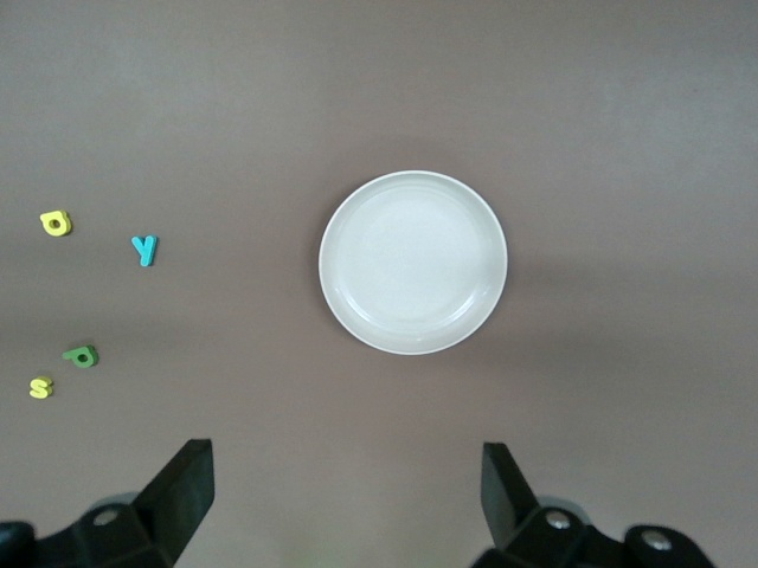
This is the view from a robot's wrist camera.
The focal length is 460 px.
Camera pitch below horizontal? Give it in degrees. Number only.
75
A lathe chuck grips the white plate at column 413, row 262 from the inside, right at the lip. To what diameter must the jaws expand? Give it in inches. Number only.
7.3
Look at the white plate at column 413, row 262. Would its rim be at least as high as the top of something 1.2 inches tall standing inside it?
no
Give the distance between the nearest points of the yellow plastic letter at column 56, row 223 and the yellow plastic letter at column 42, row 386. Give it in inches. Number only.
6.8
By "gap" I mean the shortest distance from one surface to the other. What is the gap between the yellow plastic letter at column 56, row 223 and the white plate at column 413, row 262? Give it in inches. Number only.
10.5
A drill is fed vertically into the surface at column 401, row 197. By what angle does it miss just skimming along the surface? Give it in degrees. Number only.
75
